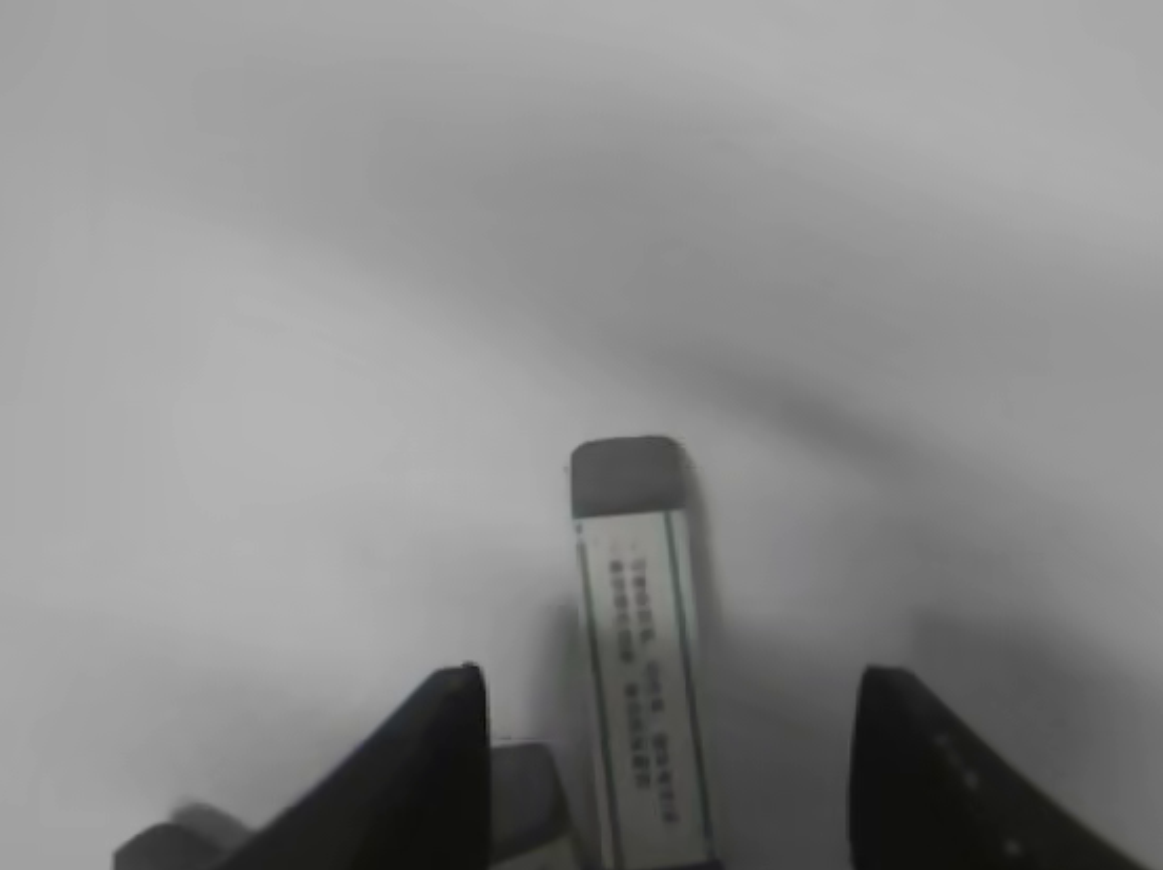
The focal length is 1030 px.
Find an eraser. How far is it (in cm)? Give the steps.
Pixel: (646, 681)
Opposite edges: (592, 696), (697, 687)
Span in the image = √((697 − 592)² + (696 − 687)²) = 105 px
Actual span ≈ 1.5 cm
Distance from the camera = focal length × actual span / span in the image = 1030 × 1.5 / 105 = 14.7 cm
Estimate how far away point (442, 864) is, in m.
0.098
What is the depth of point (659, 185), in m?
0.157
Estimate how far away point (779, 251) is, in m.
0.156
